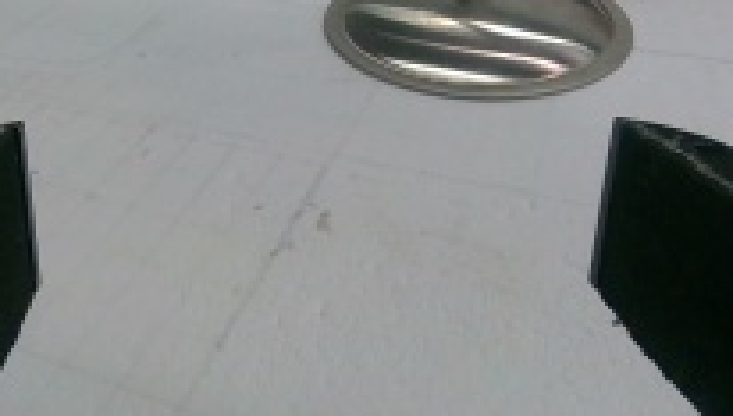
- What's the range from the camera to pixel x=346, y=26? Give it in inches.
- About 15.2 inches.
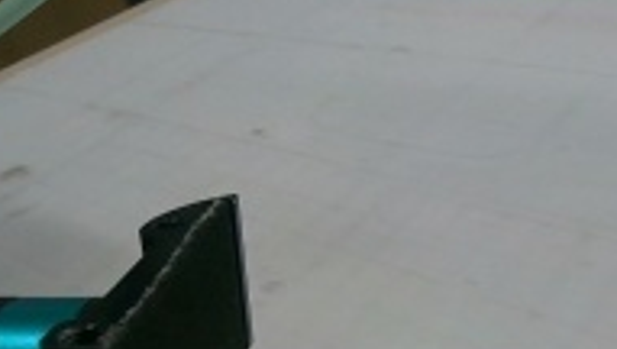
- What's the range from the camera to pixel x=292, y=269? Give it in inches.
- About 12.0 inches.
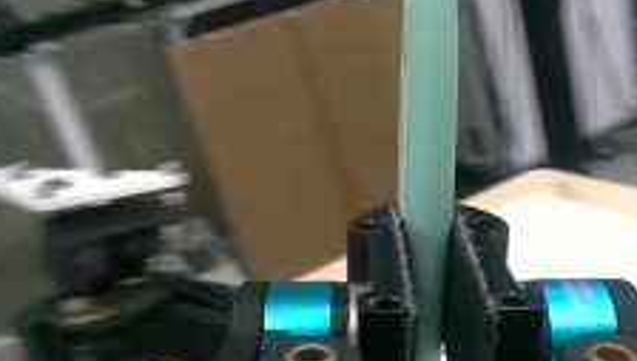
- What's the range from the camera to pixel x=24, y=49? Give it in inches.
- About 44.1 inches.
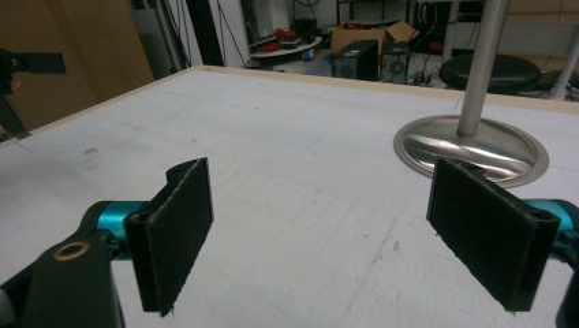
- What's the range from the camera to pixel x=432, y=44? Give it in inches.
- About 108.4 inches.
